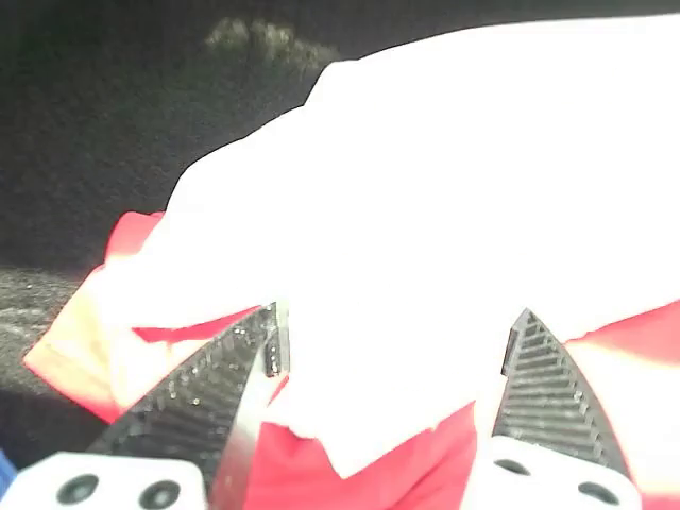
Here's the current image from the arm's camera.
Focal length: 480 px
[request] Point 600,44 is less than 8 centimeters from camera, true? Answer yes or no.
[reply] no
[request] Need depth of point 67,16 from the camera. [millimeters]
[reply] approximately 190 millimeters
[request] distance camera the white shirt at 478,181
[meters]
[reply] approximately 0.174 meters
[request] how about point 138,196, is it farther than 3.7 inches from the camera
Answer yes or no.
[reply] yes
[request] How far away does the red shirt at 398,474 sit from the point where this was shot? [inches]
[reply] approximately 7.7 inches
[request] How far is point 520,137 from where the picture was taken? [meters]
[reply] approximately 0.175 meters
